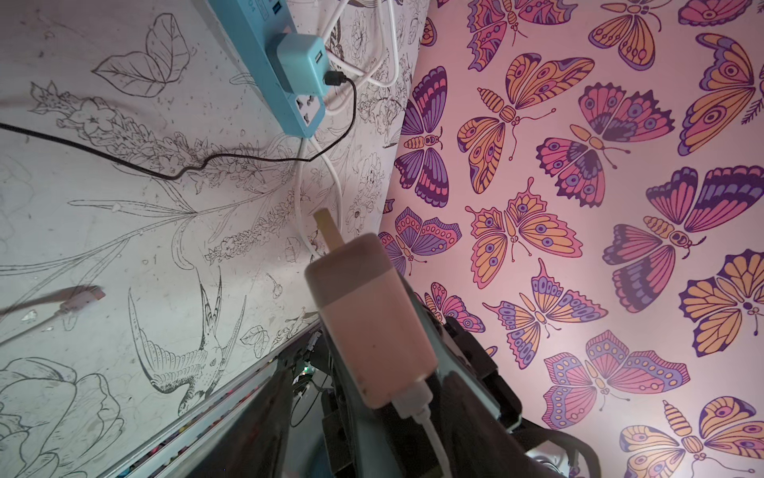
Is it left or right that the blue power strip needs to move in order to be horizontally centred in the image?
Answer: right
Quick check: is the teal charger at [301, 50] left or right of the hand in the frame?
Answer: left
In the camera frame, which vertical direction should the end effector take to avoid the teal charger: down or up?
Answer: down
